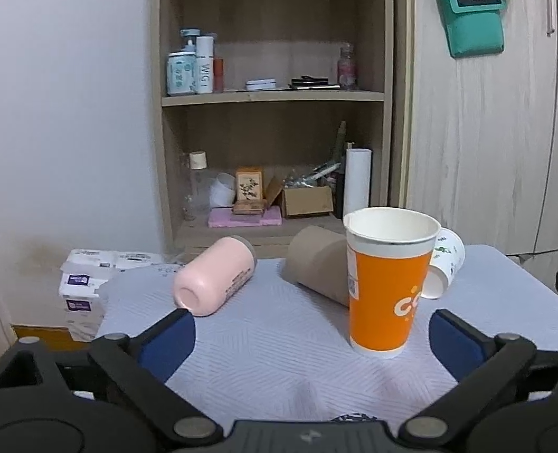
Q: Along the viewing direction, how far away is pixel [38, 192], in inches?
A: Roughly 45.5 in.
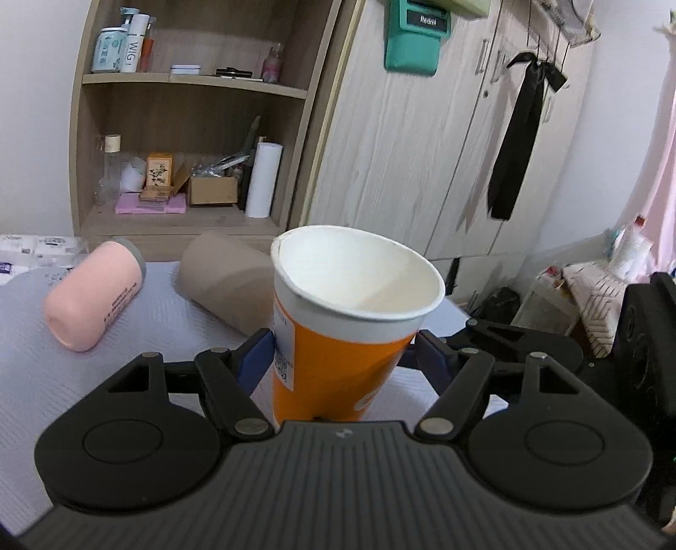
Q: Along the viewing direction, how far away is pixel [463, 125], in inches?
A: Roughly 28.1 in.
